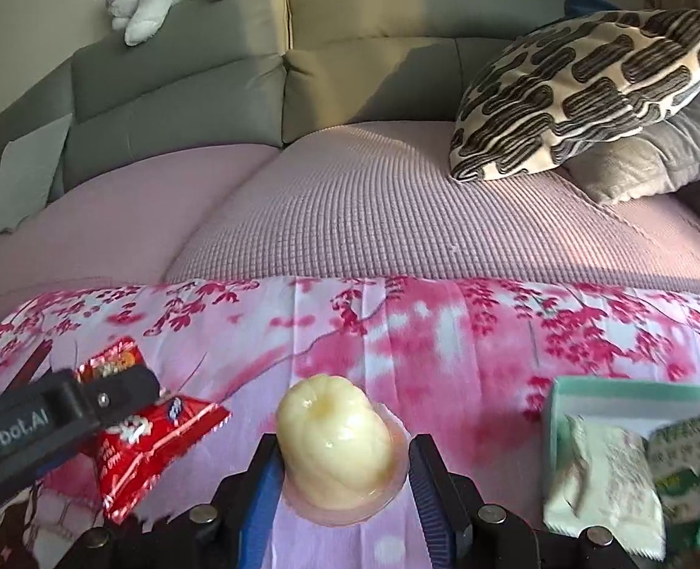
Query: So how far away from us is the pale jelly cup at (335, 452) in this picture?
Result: 3.7 inches.
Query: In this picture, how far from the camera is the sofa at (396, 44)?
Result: 28.0 inches.
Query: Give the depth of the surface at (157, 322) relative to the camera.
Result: 11.2 inches.
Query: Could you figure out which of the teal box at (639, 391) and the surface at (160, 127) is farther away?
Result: The surface at (160, 127).
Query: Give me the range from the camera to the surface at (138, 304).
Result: 12.3 inches.
